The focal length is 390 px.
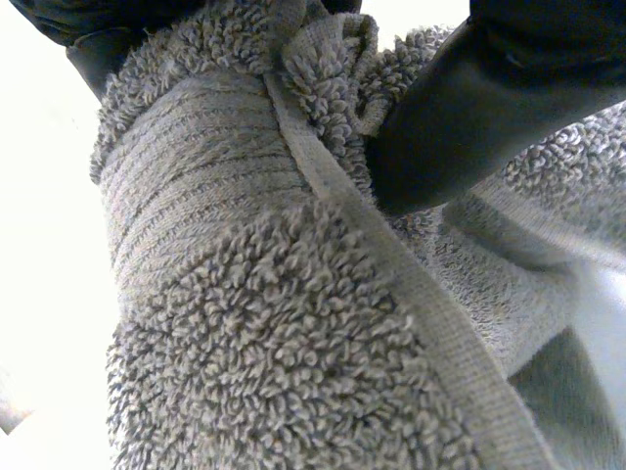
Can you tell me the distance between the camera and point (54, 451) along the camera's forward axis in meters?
0.494

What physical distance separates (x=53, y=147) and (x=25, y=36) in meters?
0.152

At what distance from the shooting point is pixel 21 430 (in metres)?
0.576

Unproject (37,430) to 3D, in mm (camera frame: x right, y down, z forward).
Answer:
(-404, 281, 557)

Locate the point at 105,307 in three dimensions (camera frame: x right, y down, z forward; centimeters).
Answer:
(-34.4, 11.5, 62.8)

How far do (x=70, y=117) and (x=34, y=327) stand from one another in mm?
330

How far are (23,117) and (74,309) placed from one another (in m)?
0.300

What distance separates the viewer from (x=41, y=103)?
557 millimetres

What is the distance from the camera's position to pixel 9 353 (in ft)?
1.934

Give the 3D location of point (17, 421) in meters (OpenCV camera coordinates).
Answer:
(-0.468, 0.289, 0.601)

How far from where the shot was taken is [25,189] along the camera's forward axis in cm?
56.6

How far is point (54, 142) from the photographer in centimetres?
57.0

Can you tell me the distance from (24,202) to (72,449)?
35.6 cm

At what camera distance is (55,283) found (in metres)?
0.598

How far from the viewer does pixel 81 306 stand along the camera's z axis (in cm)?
61.6

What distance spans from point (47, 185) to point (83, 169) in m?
0.055

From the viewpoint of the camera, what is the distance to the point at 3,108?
542 mm
